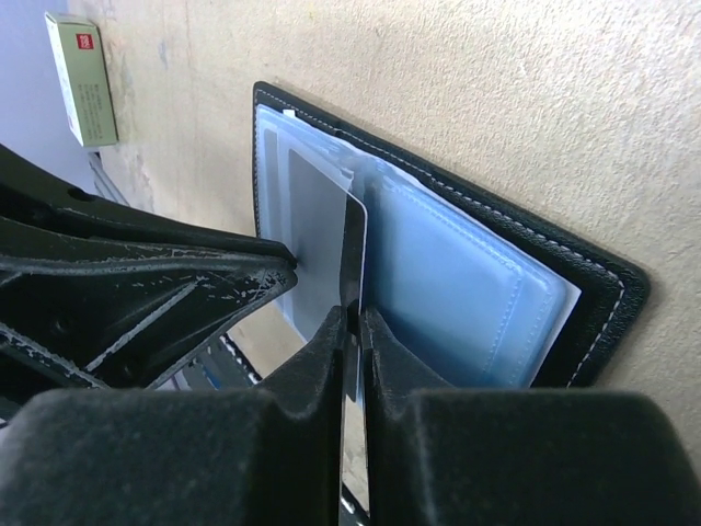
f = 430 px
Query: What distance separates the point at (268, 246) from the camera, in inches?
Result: 6.7 inches.
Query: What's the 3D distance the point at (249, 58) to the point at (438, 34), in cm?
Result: 10.9 centimeters.
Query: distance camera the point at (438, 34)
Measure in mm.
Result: 107 millimeters.
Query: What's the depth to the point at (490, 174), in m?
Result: 0.106 meters.
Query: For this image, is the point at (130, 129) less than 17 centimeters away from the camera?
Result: No.
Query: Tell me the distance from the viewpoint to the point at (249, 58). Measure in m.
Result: 0.186 meters.
